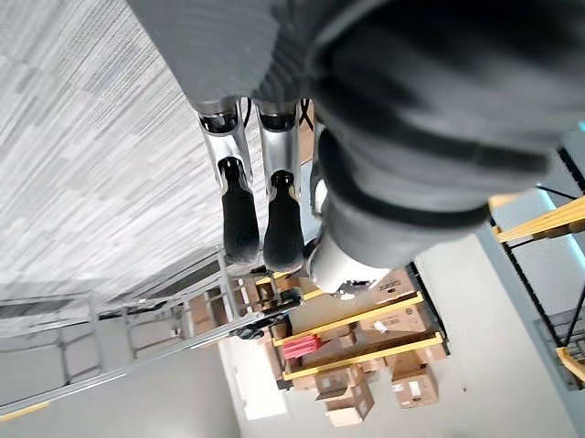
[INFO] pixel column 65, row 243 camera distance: 147 centimeters
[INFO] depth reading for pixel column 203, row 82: 7 centimeters
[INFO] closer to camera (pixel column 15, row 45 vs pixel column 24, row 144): pixel column 15, row 45
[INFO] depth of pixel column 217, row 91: 7 centimeters
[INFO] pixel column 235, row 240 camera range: 11 centimeters
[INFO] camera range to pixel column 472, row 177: 5 centimeters
